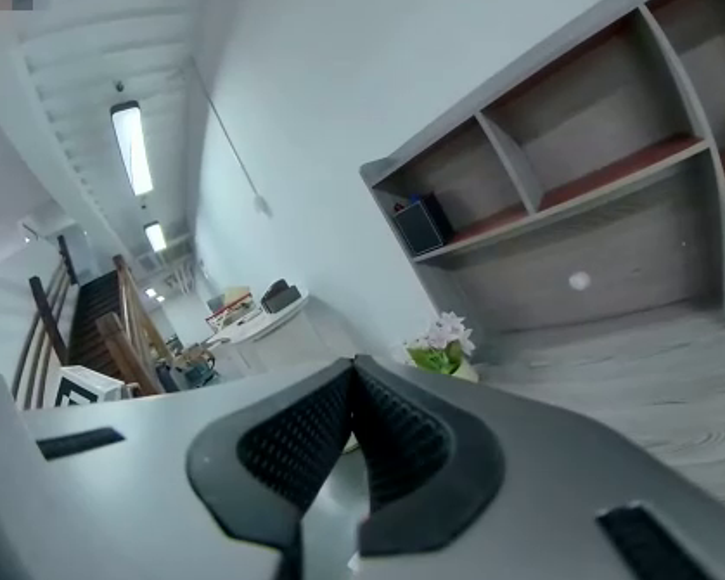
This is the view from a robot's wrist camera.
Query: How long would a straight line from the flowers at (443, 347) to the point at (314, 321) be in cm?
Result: ~132.7 cm
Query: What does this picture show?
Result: A tilted view of an indoor room seen past a gripper's dark fingers, with wooden shelving, a potted plant, a staircase and long ceiling lights.
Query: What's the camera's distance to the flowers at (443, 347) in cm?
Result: ~60.5 cm
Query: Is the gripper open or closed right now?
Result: Closed, with its fingertips touching.
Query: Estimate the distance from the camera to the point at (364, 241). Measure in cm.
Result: ~103.1 cm
